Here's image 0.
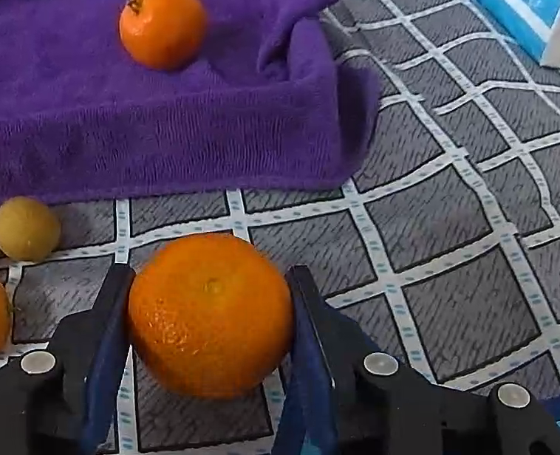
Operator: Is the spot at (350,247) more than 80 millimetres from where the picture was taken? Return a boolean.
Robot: true
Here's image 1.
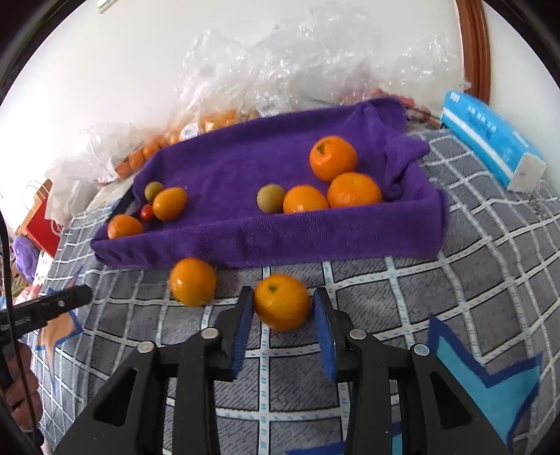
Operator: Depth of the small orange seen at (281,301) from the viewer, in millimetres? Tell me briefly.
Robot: Around 100 millimetres.
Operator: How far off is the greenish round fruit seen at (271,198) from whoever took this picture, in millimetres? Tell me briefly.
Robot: Roughly 167 millimetres.
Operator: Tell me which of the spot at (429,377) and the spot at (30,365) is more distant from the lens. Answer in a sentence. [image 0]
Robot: The spot at (429,377) is further.
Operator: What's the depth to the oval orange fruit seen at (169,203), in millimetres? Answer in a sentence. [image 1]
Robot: It's about 191 millimetres away.
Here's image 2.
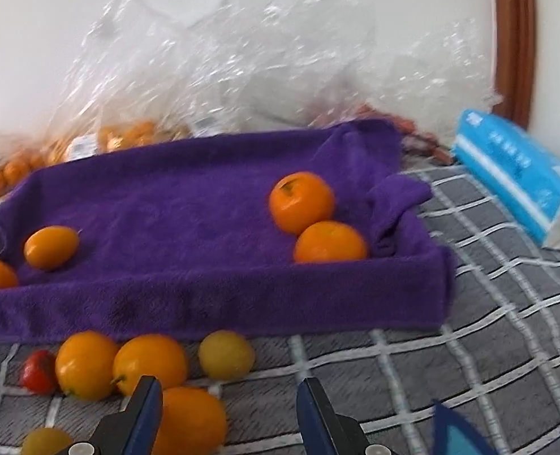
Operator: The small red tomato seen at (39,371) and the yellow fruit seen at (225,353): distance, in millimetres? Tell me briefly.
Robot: About 94 millimetres, straight-line.
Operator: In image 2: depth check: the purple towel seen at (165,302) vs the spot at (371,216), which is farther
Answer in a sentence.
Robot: The spot at (371,216) is more distant.
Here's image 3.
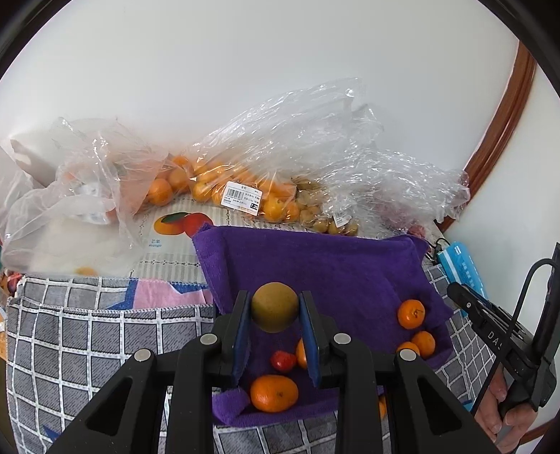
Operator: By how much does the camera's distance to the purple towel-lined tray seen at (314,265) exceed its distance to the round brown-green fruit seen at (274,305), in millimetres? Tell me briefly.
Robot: Around 184 millimetres deeper.
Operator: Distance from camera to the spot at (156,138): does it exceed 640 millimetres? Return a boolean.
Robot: false
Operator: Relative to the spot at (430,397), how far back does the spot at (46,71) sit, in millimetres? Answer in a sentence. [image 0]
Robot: The spot at (46,71) is farther by 133 millimetres.
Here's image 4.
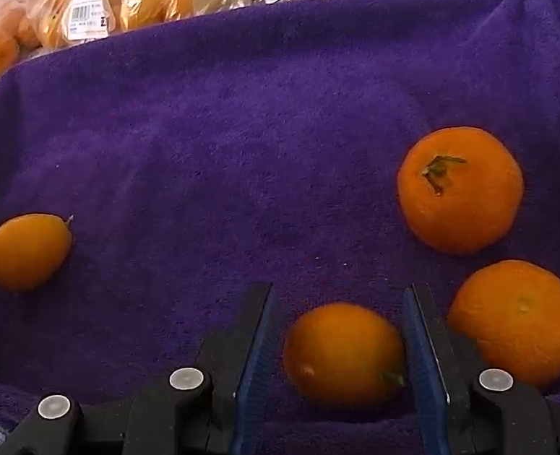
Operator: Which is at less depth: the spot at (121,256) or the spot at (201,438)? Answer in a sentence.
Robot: The spot at (201,438) sits closer.
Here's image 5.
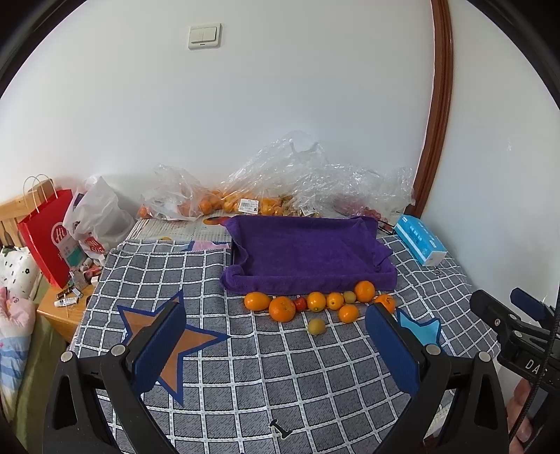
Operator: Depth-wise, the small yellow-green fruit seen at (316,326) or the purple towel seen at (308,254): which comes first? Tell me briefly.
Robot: the small yellow-green fruit
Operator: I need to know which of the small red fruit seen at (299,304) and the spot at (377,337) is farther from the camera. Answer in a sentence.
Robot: The more distant is the small red fruit seen at (299,304).
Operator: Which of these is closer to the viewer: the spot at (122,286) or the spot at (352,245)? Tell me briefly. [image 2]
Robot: The spot at (122,286), I think.
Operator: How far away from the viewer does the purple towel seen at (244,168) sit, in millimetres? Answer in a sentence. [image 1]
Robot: It's roughly 240 millimetres from the lens.
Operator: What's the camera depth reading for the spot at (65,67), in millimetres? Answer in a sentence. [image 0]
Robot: I'd say 210 millimetres.
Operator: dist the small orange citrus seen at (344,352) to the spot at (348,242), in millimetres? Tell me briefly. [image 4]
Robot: Just about 61 millimetres.
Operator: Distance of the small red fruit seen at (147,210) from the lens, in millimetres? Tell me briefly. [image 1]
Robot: About 197 millimetres.
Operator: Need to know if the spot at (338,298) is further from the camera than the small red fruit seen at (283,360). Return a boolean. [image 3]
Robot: true
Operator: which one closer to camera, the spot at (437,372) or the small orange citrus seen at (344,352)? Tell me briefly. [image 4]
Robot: Looks like the spot at (437,372).
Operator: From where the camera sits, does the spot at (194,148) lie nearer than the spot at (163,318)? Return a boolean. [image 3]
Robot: false
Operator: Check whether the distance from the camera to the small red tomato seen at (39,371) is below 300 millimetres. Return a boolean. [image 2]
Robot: true
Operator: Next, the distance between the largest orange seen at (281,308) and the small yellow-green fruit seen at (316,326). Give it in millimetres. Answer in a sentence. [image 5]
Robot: They're about 59 millimetres apart.
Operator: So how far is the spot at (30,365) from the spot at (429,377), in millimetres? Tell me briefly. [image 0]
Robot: Close to 103 millimetres.
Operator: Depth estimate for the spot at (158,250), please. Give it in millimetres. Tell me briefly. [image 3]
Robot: Depth: 234 millimetres.
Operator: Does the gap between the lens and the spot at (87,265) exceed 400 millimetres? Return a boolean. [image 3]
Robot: false
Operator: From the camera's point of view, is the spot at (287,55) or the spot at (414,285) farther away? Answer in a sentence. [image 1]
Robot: The spot at (287,55) is further.
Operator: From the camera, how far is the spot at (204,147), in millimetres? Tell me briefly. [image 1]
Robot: Somewhere near 283 millimetres.
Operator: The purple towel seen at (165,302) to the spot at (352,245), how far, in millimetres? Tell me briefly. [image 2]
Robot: Straight line: 100 millimetres.
